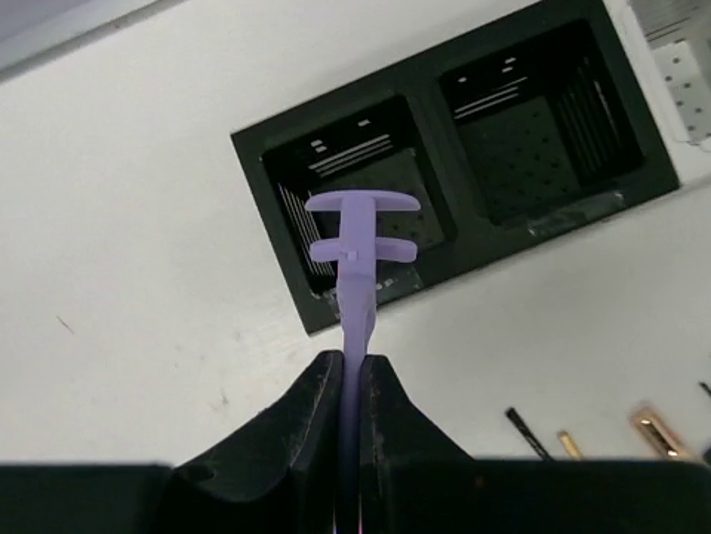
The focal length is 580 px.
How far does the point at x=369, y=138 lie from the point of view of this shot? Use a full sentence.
The depth of the point at x=369, y=138 is 13.0 inches.

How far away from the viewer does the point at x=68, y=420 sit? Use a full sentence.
From the lens, the point at x=68, y=420 is about 17.0 inches away.

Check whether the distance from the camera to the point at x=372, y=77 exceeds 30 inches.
No.

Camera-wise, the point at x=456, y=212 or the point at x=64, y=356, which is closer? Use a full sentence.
In this photo, of the point at x=456, y=212 and the point at x=64, y=356, the one closer to the camera is the point at x=456, y=212.

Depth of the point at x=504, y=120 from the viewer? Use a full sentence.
The point at x=504, y=120 appears at a camera distance of 14.8 inches.

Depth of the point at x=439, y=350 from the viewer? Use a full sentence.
The point at x=439, y=350 is at a depth of 15.7 inches.

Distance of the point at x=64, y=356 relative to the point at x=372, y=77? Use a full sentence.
The direct distance between the point at x=372, y=77 and the point at x=64, y=356 works out to 12.4 inches.

